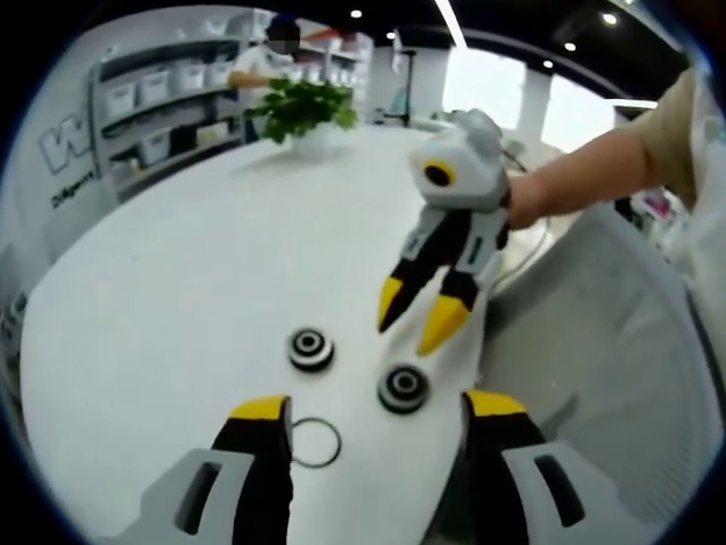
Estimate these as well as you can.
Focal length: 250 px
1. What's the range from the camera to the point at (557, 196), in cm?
21.1 cm
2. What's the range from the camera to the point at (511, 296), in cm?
26.9 cm
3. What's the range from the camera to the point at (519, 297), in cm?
25.7 cm
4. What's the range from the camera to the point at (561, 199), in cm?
21.1 cm
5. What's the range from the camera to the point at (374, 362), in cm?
22.1 cm
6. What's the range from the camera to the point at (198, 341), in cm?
22.2 cm
